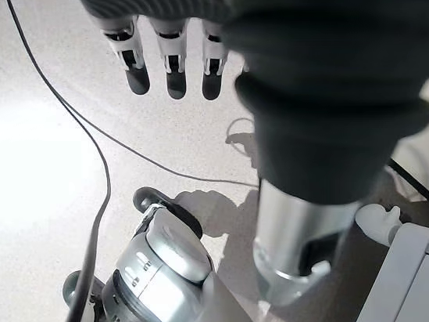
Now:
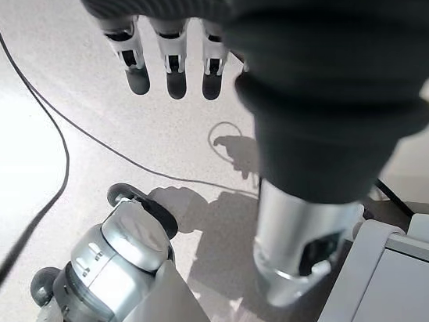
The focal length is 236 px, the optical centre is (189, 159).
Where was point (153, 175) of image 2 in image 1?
[178, 177]
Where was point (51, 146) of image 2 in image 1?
[79, 153]
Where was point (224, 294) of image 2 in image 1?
[252, 300]
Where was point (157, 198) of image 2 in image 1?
[182, 202]
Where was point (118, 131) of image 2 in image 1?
[141, 136]
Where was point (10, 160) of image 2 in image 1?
[41, 167]
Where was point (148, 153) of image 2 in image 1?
[172, 158]
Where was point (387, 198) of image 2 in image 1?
[425, 199]
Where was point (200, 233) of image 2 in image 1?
[226, 237]
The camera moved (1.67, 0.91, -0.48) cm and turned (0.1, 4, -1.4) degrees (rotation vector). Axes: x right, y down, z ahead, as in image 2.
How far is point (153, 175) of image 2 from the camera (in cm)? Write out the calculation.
In image 1: (178, 177)
Lens distortion: small
With the camera's turn undone = (178, 177) rotated by (-0.1, -4, 1.4) degrees = (161, 177)
Shift in x = 161 − 153 = 8 px, too small to triangulate
Depth by eye ≈ 56.2 cm
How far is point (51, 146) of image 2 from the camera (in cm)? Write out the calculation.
In image 1: (79, 153)
Lens distortion: small
With the camera's turn undone = (79, 153) rotated by (-0.1, -4, 1.4) degrees = (58, 150)
Shift in x = 58 − 51 = 7 px, too small to triangulate
Depth by eye ≈ 51.9 cm
